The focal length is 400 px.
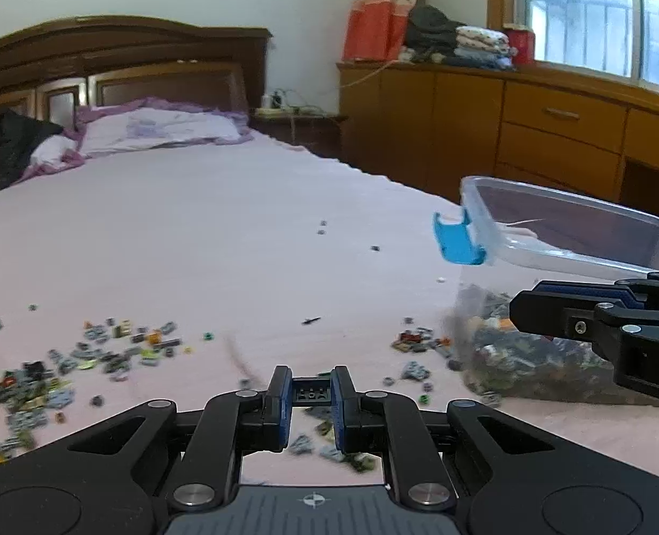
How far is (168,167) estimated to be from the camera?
1044 mm

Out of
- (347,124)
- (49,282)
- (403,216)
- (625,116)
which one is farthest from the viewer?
(347,124)

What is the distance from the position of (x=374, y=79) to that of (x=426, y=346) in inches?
75.69

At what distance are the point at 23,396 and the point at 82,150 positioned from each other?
1404 millimetres

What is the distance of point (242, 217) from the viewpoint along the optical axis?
25.56 inches

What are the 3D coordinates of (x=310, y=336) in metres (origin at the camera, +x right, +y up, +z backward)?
(-0.017, -0.062, -0.358)

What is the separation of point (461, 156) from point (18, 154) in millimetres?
1751

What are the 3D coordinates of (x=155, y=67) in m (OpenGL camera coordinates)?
(-0.817, 0.958, -1.593)

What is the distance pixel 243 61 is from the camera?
6.029 feet

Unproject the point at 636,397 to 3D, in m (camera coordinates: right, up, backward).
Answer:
(0.278, -0.114, -0.265)

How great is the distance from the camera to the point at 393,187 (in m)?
0.885

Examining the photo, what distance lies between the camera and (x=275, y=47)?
193.3cm

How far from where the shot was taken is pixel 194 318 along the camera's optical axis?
372mm

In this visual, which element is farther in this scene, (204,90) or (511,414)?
(204,90)

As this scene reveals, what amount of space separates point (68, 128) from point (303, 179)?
1.274m

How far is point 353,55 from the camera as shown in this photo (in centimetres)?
205.9

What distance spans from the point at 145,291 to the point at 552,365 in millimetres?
410

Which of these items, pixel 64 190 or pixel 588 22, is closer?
pixel 64 190

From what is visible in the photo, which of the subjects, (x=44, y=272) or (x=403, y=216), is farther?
(x=403, y=216)

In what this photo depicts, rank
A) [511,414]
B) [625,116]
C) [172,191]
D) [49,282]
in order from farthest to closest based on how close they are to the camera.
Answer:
1. [625,116]
2. [172,191]
3. [49,282]
4. [511,414]

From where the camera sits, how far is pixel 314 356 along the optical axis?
330mm

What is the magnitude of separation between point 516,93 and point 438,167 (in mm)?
523

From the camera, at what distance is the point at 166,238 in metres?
0.563
